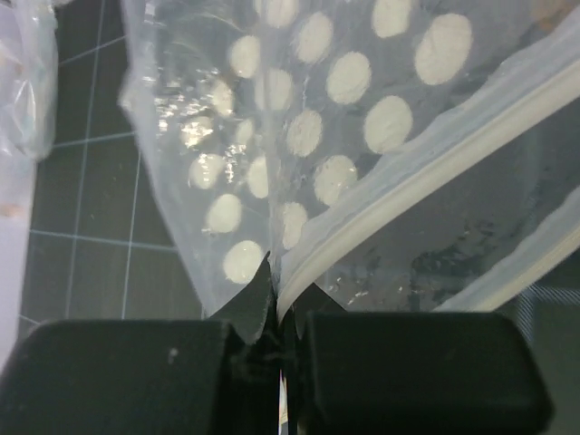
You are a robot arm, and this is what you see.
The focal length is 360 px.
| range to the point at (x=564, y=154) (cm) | 16 |
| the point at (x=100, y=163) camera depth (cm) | 38 |
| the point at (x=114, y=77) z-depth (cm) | 38 |
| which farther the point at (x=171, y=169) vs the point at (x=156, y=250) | point at (x=156, y=250) |
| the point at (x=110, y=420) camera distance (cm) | 3 |
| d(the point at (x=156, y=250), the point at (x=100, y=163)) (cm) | 14 |
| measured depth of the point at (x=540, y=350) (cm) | 16 |
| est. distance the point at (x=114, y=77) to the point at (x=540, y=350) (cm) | 43 |
